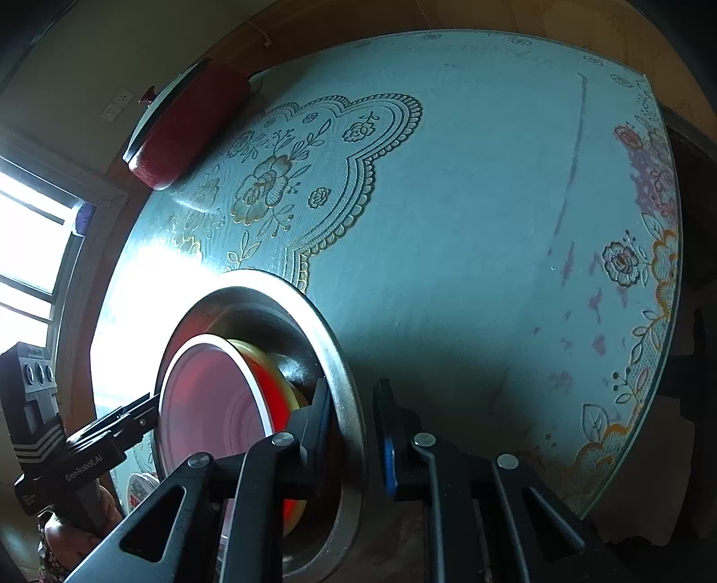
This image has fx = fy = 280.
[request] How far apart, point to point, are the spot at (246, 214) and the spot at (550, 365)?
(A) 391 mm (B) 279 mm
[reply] B
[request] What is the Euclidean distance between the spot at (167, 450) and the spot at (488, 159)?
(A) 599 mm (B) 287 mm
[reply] B
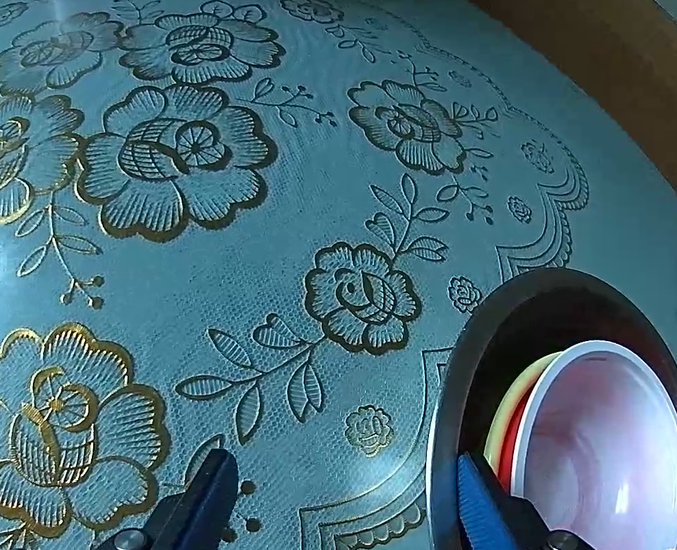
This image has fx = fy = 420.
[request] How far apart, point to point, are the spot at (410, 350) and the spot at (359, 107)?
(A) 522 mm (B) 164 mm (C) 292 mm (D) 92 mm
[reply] B
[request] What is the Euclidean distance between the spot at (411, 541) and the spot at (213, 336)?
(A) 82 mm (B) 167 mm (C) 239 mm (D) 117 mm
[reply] D
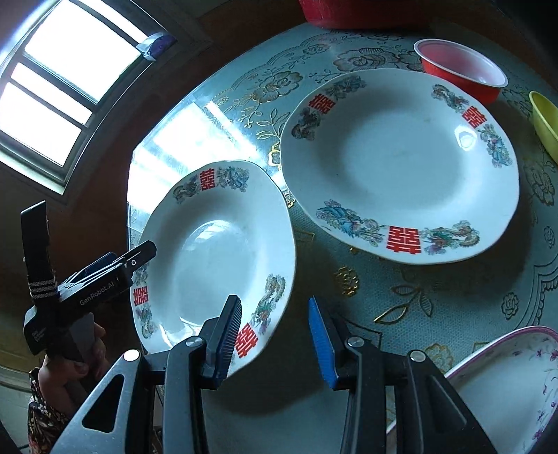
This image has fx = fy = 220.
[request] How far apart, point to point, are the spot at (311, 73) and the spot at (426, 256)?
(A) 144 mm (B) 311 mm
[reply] B
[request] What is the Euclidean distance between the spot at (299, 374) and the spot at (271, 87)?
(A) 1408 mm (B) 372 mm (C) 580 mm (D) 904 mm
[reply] B
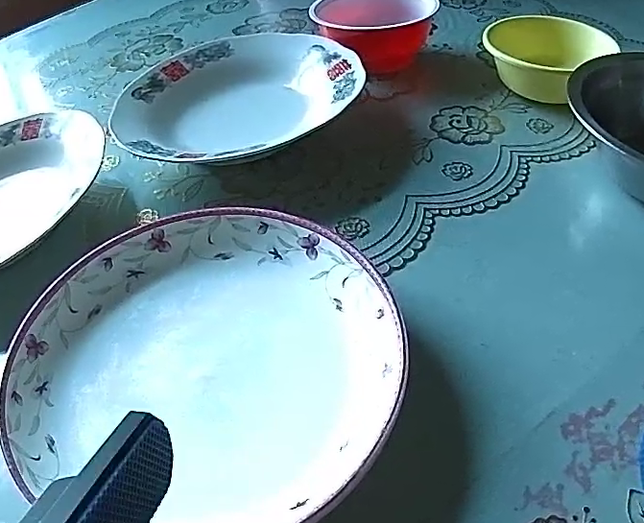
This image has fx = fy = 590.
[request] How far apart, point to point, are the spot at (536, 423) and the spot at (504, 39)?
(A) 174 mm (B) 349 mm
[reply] B
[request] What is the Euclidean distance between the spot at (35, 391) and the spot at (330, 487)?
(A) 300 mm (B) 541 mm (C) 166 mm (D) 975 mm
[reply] C
